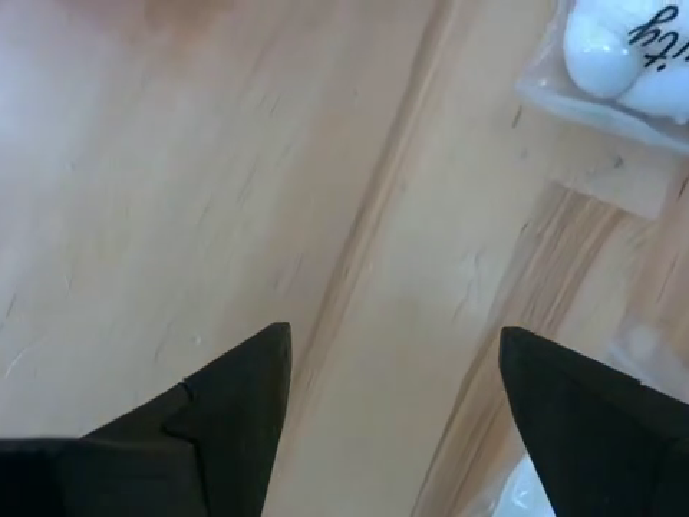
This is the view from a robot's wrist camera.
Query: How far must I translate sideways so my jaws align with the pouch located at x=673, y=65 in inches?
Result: 3.7 inches to the right or so.
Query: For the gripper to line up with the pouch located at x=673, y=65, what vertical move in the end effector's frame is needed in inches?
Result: Roughly 2.5 inches up.
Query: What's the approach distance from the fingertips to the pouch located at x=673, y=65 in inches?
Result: Roughly 2.6 inches ahead of the tips.
